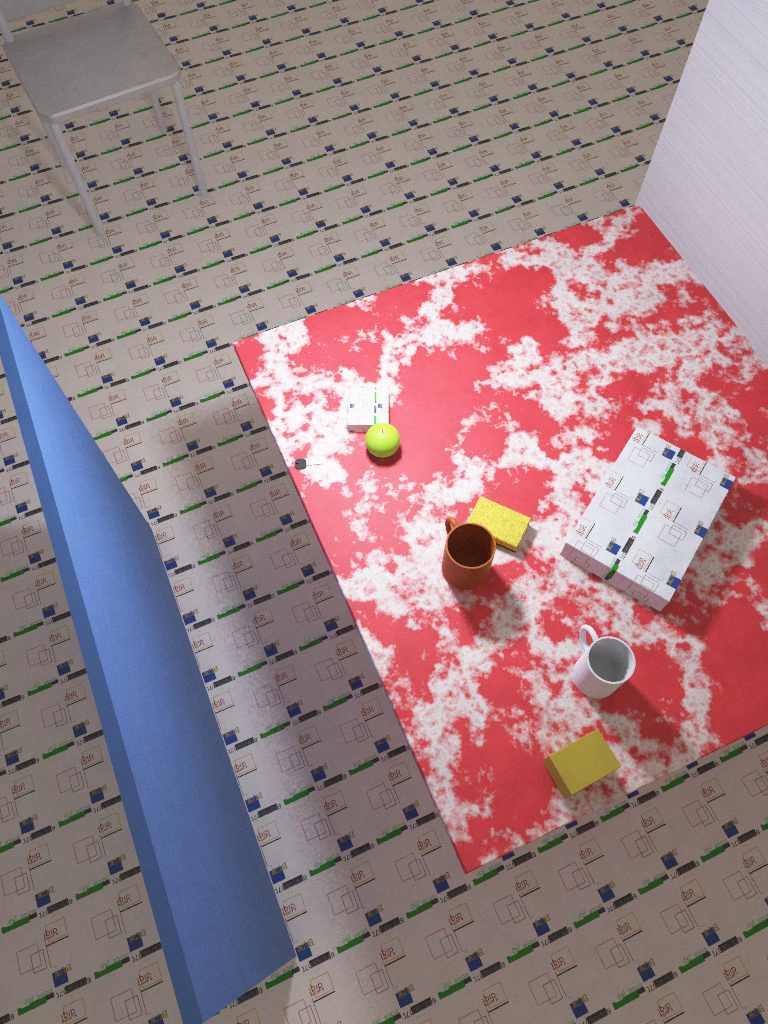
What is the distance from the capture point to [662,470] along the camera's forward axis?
4.705ft

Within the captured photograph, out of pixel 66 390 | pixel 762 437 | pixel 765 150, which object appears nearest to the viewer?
pixel 765 150

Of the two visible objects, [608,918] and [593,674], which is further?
[608,918]

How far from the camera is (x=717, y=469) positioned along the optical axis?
143.5 centimetres

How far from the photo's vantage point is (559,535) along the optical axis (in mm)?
1439

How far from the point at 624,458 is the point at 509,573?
307mm

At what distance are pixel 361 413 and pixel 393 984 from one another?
123.0cm

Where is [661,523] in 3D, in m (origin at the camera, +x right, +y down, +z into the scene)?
(0.495, 0.021, 1.387)

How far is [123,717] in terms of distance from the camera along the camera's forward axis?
1.01m

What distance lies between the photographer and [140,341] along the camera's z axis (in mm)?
2451

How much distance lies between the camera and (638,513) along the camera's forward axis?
4.579ft

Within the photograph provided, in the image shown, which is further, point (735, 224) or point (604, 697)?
point (735, 224)

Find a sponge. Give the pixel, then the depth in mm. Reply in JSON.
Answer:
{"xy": [501, 523], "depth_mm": 1420}

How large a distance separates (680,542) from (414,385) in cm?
59.6

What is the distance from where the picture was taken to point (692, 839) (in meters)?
1.81

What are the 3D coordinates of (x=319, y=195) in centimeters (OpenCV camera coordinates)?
(-22.6, -111.0, 273.0)

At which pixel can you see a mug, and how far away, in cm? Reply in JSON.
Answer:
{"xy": [604, 663], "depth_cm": 132.9}

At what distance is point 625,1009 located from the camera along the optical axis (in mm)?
1666

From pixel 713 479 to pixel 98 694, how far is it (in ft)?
3.61
